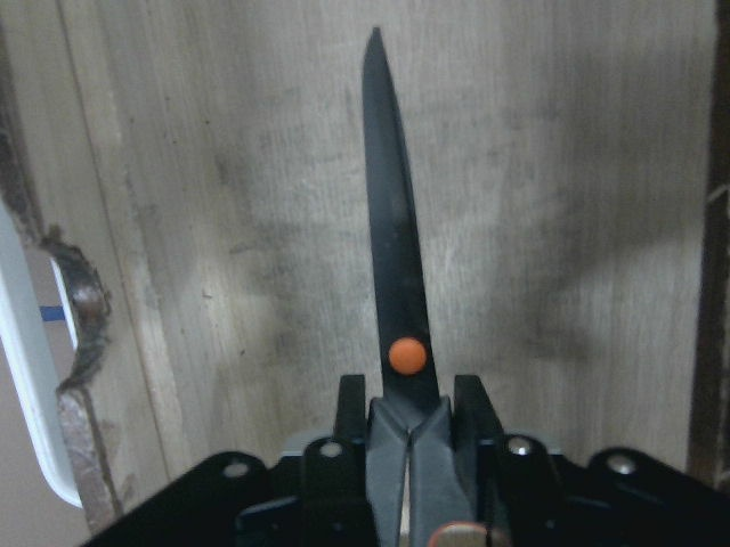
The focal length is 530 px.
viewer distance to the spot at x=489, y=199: 198 mm
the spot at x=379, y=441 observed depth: 150 mm
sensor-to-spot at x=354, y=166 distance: 197 mm
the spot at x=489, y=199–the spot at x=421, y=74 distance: 51 mm
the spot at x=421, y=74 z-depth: 187 mm
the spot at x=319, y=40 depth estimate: 186 mm
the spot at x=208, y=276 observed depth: 209 mm
